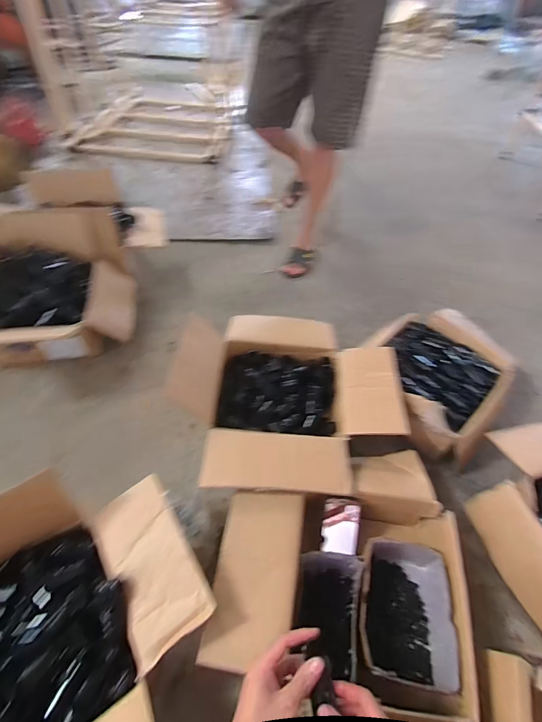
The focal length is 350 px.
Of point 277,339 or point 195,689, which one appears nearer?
point 195,689

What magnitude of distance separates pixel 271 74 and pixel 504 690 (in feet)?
5.18

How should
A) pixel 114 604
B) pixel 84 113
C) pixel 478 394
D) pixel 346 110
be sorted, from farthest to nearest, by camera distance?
pixel 84 113, pixel 346 110, pixel 478 394, pixel 114 604

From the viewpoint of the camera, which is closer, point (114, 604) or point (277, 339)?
point (114, 604)

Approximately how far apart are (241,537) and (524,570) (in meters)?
0.59

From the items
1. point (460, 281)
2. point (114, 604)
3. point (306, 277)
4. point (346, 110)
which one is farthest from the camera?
point (460, 281)

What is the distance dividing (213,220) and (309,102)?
73.1cm

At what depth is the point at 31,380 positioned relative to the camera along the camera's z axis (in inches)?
40.84

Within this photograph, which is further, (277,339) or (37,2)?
(37,2)

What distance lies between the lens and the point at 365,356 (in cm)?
91.1

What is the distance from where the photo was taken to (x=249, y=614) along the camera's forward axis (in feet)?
1.91

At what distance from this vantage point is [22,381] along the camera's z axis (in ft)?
3.37

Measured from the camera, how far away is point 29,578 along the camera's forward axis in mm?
589

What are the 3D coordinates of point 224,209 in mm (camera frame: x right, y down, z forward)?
(-236, -771, 1800)

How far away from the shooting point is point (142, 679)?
1.735ft

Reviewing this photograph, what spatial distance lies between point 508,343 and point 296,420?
41.33 inches

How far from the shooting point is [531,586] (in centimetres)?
71.6

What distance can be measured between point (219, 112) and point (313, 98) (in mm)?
1509

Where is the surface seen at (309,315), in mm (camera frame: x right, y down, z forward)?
(145, -169, 1317)

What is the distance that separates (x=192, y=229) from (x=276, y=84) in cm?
68.6

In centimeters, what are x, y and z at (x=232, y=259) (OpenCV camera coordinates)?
(-15.9, -41.6, 144.4)

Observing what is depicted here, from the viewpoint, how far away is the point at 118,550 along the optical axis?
2.040ft

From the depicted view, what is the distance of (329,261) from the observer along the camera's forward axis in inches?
54.14
